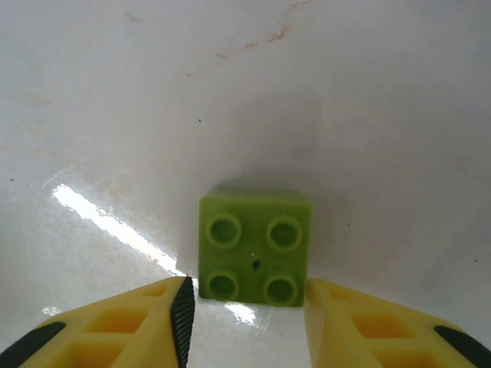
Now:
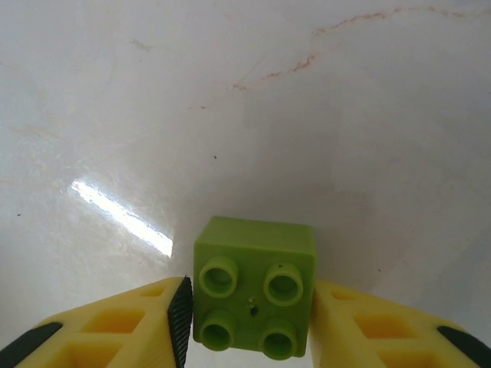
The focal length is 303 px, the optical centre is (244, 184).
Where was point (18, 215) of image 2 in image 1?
[11, 180]
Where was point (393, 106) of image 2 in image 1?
[356, 73]
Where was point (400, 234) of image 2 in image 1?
[366, 189]
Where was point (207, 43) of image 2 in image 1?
[193, 16]
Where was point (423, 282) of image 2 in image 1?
[386, 233]
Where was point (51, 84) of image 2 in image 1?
[47, 53]
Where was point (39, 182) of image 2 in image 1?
[33, 147]
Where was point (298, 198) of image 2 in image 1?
[275, 158]
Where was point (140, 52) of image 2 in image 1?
[131, 24]
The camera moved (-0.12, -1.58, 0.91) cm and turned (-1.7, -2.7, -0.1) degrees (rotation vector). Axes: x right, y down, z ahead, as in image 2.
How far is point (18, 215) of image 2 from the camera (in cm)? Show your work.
Match in image 1: (11, 180)
Lens distortion: small
With the camera's turn undone = (11, 180) rotated by (1.7, 2.7, 0.1) degrees = (33, 171)
Shift in y = 171 - 215 = -44 px
Pixels from centre = 171 - 184 = -13 px
Depth = (focal length * move down - pixels from centre * move ahead) / shift = (303 * (-1.58) - (-13) * 0.91) / (-44) = (-478.74 - (-11.83)) / (-44) = -466.91 / (-44) = 10.6 cm
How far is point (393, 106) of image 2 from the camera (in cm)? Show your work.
Match in image 1: (356, 73)
Lens distortion: small
With the camera's turn undone = (356, 73) rotated by (1.7, 2.7, 0.1) degrees = (374, 61)
Shift in y = 61 - 106 = -45 px
Pixels from centre = 61 - 184 = -123 px
Depth = (focal length * move down - pixels from centre * move ahead) / shift = (303 * (-1.58) - (-123) * 0.91) / (-45) = (-478.74 - (-111.93)) / (-45) = -366.81 / (-45) = 8.2 cm
